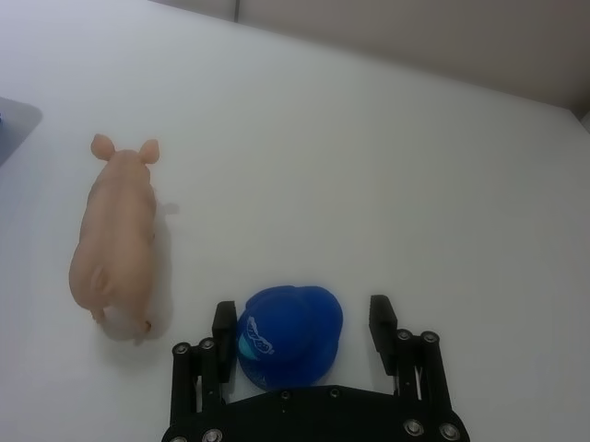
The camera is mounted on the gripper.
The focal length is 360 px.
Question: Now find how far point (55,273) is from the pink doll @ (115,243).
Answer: 64 mm.

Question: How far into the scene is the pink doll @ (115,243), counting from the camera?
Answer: 137 mm.

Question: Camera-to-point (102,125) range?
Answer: 249 mm.

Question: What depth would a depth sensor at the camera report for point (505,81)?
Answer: 441 mm.

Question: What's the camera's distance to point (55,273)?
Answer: 175 mm.

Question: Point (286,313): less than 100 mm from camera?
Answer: Nope.

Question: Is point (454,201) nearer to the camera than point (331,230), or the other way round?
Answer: Point (331,230).

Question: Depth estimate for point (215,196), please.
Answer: 230 mm.

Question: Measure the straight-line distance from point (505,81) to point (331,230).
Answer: 361 mm.

